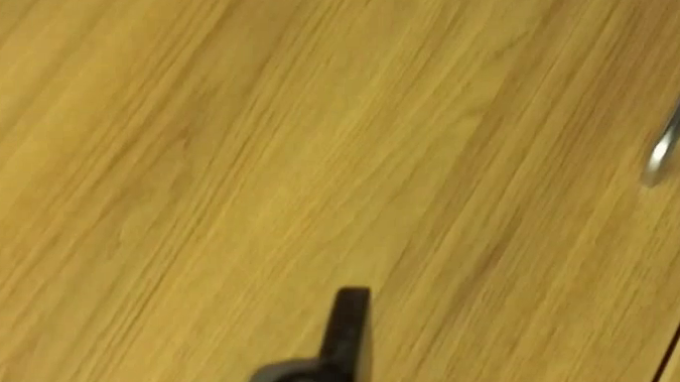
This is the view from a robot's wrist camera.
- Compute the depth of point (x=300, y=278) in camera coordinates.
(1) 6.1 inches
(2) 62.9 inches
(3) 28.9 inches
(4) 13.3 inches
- (4) 13.3 inches
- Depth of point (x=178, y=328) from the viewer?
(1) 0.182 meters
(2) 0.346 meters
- (2) 0.346 meters
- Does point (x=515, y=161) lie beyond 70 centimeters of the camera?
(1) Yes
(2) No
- (2) No
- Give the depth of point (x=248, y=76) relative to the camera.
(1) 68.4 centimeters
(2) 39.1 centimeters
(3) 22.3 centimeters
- (2) 39.1 centimeters
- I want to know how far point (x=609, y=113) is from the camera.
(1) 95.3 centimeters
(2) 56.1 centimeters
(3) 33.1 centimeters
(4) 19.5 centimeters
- (3) 33.1 centimeters
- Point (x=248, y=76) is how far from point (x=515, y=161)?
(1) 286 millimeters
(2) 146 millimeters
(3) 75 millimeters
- (2) 146 millimeters
